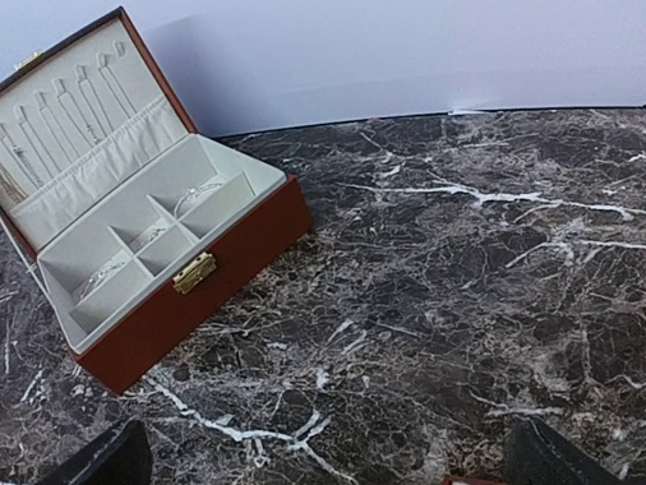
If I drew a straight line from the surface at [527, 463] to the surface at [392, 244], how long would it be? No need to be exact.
28 cm.
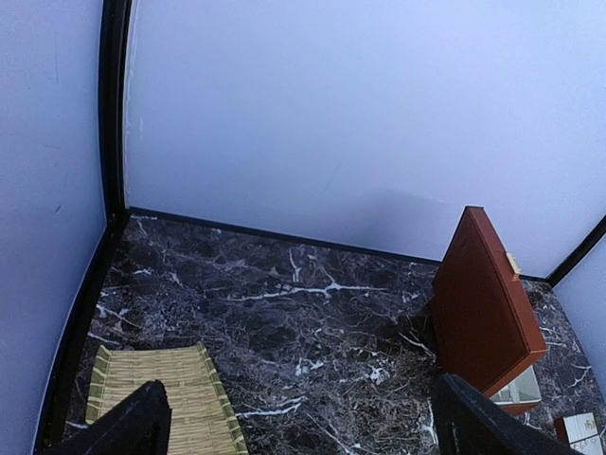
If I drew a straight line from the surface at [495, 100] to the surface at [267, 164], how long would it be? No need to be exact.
40 cm.
